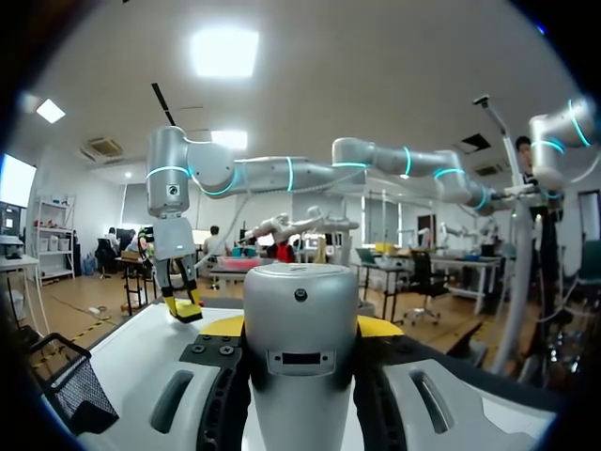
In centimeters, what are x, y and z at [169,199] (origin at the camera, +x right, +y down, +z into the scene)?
(-25.5, -6.2, 30.8)

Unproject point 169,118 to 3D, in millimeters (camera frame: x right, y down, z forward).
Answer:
(-1923, -1614, 1984)

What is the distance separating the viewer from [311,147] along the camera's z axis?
10.748 feet

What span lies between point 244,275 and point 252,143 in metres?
2.60

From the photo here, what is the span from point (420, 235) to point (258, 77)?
524.7cm

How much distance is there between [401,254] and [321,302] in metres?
4.39

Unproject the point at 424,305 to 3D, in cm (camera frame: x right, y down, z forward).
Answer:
(164.8, 100.8, 225.2)

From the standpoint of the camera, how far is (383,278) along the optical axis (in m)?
3.65

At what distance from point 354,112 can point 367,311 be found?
2.46 m

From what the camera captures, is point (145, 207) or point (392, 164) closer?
point (392, 164)

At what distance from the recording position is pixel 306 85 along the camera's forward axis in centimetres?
175.2

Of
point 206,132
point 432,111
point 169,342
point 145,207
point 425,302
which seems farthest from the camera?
point 145,207

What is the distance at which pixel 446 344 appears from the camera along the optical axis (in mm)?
1343

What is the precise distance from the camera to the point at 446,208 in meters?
4.24

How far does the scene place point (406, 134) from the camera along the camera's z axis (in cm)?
254.3

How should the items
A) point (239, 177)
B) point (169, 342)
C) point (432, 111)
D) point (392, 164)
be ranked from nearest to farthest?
point (169, 342) < point (239, 177) < point (392, 164) < point (432, 111)

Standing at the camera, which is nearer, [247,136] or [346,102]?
[346,102]

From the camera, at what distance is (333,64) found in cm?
140.9

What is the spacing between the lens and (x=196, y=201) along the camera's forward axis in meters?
4.25

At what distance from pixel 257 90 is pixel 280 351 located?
2.47m

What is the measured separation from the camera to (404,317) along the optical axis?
228.3cm

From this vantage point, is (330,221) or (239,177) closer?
(239,177)

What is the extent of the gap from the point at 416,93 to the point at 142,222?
19.039 ft
